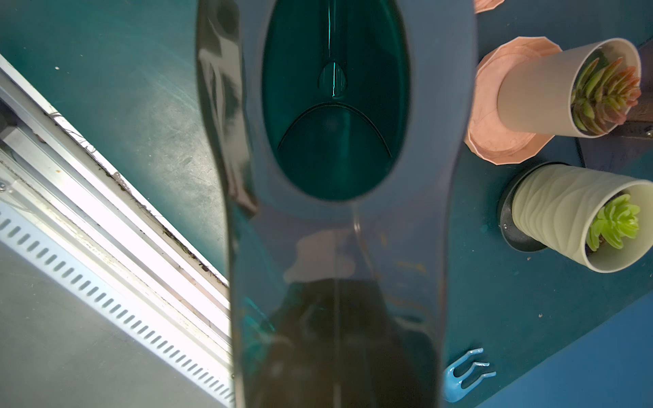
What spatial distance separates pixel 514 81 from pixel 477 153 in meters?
0.09

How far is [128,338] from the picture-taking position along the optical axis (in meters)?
0.32

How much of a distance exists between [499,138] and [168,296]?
489 mm

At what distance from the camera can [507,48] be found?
0.27 meters

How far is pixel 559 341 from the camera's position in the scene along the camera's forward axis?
17.84 inches

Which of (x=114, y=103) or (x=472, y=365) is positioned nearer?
(x=114, y=103)

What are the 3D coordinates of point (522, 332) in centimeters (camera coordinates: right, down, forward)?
(36.8, 24.1, 42.9)

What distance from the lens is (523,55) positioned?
28.1 centimetres

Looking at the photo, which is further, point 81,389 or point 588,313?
point 588,313

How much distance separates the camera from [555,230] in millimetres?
280

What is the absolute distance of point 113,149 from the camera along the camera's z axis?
24.8cm

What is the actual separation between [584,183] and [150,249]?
52.5cm

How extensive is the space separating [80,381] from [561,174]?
0.70m

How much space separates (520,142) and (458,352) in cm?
35.3

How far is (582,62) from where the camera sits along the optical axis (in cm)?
22.1

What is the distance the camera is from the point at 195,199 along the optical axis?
0.28 m

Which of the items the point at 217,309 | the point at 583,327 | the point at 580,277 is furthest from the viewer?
the point at 583,327

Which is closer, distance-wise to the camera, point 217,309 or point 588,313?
point 217,309

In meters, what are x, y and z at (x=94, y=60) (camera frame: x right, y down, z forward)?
(-0.227, -0.122, 0.224)

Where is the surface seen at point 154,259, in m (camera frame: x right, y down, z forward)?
(-0.219, 0.077, 0.291)

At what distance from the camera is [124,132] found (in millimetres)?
245

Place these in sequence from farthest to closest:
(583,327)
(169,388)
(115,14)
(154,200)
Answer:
(583,327)
(169,388)
(154,200)
(115,14)
